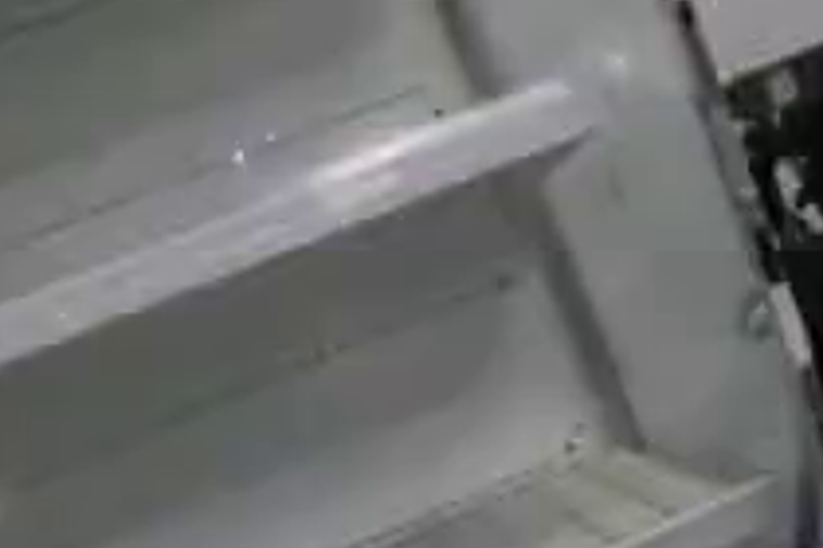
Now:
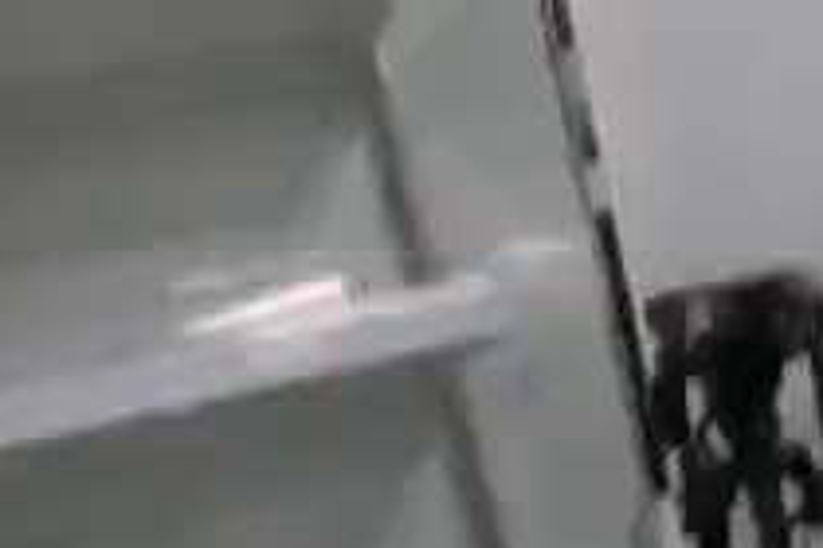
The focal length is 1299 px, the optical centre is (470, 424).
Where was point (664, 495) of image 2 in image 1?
[774, 278]
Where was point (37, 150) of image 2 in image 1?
[86, 24]
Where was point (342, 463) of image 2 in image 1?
[437, 296]
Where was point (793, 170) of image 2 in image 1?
out of view
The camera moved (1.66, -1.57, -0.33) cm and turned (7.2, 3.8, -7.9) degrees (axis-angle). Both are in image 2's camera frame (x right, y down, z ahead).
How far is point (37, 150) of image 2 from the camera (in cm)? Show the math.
Match in image 1: (86, 24)
Lens distortion: small
Corrected for the turn = (86, 24) rotated by (-7.2, -3.8, 7.9) degrees = (52, 137)
Disparity in x = 52 - 37 = 15 px
Pixels from centre = 52 - 470 = -418 px
Depth = (focal length * move right - pixels from centre * move ahead) / disparity = (1299 * 1.66 - (-418) * (-0.33)) / 15 = (2156.34 - 137.94) / 15 = 2018.4 / 15 = 134.6 cm
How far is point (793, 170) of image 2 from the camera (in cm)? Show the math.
Match in image 1: out of view, so can't triangulate
Depth by eye: about 181.8 cm
